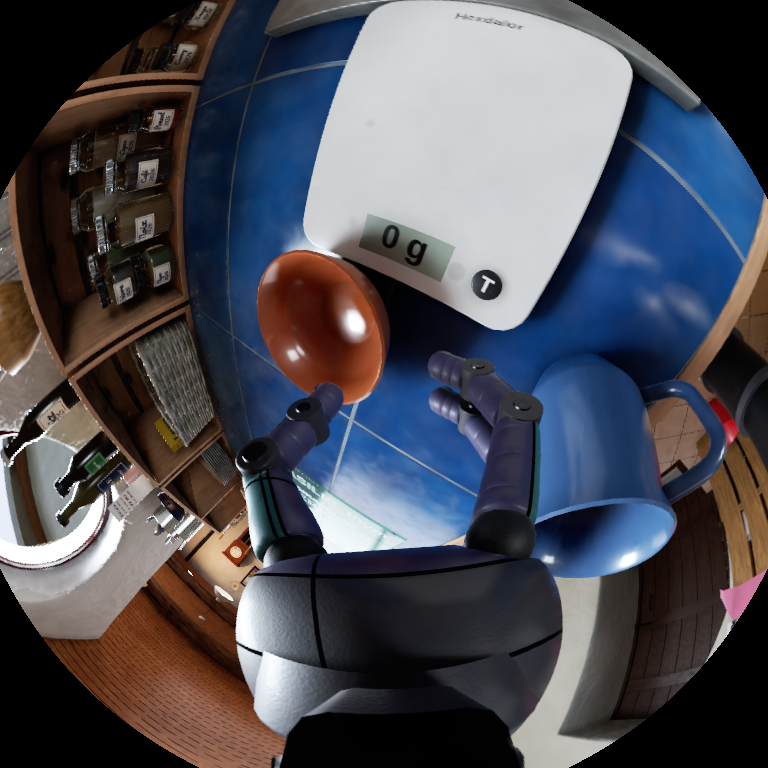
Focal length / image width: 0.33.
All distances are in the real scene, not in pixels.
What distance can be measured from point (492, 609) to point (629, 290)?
0.176m

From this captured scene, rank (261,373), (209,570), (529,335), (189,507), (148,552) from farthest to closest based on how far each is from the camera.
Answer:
(209,570)
(148,552)
(189,507)
(261,373)
(529,335)

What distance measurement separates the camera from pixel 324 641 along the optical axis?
19 millimetres

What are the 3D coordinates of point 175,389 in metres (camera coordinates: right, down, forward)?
(-0.407, 0.011, 0.386)

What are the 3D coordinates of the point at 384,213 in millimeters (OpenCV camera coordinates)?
(0, -104, 133)

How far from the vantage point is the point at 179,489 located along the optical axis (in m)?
0.713

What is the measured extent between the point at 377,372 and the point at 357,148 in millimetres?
149

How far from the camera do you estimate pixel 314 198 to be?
0.145m

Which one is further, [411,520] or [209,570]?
[209,570]

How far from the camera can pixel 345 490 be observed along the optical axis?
1.343 feet

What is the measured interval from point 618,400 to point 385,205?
0.542 ft

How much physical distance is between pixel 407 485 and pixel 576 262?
0.295 m

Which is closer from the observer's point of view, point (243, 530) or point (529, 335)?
point (529, 335)

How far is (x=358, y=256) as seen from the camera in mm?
157

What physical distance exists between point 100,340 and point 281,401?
0.330 meters

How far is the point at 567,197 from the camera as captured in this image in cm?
8.1

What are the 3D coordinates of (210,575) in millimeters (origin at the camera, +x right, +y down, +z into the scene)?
(-3459, 3817, 3259)

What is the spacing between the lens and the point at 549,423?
106mm

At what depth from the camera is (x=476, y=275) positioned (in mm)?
128

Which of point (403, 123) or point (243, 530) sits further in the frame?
point (243, 530)

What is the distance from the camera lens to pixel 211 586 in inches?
121.23

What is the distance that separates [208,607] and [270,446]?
465.5cm

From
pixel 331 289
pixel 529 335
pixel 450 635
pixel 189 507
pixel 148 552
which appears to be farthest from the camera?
pixel 148 552
